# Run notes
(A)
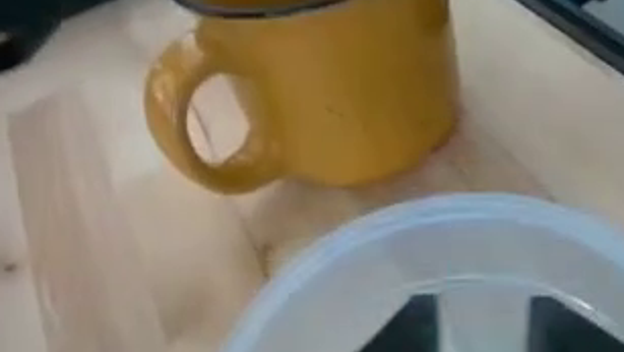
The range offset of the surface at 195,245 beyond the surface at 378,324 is 12.0 cm.
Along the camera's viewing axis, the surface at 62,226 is 32.4 cm out.
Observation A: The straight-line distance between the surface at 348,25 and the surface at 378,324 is 10.8 cm.
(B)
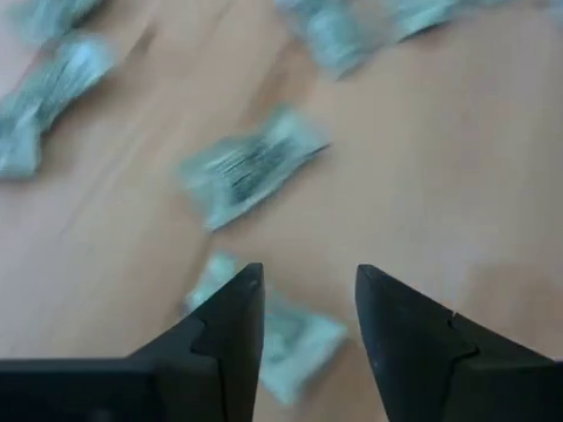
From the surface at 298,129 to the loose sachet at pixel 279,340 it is 8.5 cm.
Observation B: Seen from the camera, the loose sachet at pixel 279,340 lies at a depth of 13.9 cm.
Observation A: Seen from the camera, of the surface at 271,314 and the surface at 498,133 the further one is the surface at 498,133.
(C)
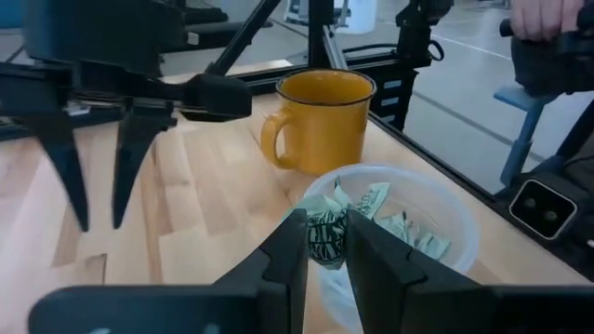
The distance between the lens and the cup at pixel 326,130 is 31.6 cm.
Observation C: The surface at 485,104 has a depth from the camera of 221.6 cm.
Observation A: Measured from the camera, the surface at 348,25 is 23.0 cm away.
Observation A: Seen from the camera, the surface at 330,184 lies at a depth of 29.0 cm.
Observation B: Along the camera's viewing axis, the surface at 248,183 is 14.9 cm out.
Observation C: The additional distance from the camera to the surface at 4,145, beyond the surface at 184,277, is 16.5 cm.
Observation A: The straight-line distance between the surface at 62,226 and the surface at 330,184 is 12.8 cm.
